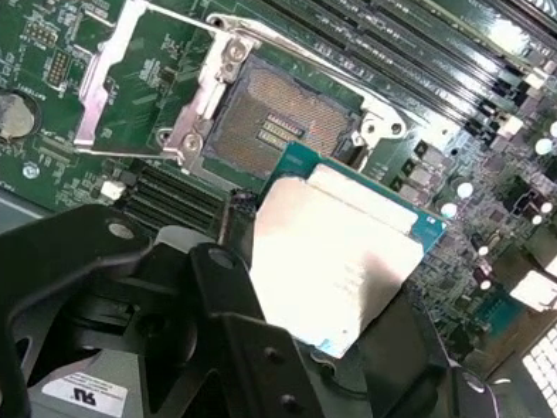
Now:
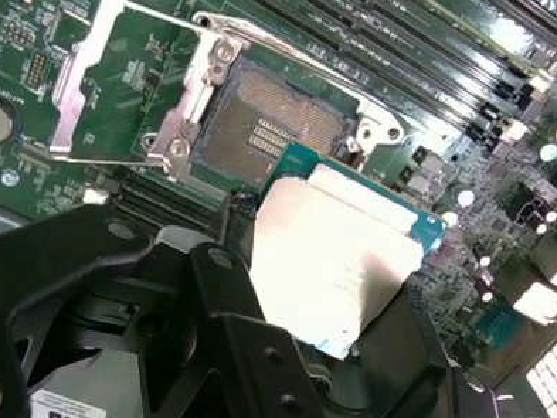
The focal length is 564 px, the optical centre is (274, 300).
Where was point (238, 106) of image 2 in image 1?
[249, 103]
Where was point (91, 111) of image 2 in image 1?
[109, 106]
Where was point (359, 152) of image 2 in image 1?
[363, 146]
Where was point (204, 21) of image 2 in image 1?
[218, 22]
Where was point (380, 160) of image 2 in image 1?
[383, 154]
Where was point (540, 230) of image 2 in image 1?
[536, 220]
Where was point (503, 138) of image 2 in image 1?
[501, 132]
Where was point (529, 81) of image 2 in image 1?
[525, 79]
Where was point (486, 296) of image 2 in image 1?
[485, 285]
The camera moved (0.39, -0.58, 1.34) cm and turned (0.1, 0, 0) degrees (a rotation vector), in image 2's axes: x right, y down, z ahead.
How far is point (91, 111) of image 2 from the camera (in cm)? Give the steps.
Same point in image 1: (109, 106)
Lens distortion: small
With the camera's turn undone = (109, 106) rotated by (-0.1, 0, 0) degrees = (109, 107)
Parallax in x = 109 − 91 = 18 px
Pixels from centre = 109 − 274 = -165 px
Depth = (focal length × move right − pixels from centre × move ahead) ÷ parallax = (564 × 0.39 − (-165) × 1.34) ÷ 18 = (219.96 − (-221.1)) ÷ 18 = 441.06 ÷ 18 = 24.5 cm
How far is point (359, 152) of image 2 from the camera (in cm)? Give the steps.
Same point in image 1: (363, 146)
Lens distortion: small
With the camera's turn undone = (363, 146) rotated by (-0.1, 0, 0) degrees = (363, 147)
Parallax in y = 147 − 152 = -5 px, too small to triangulate
Depth by eye ≈ 25.4 cm
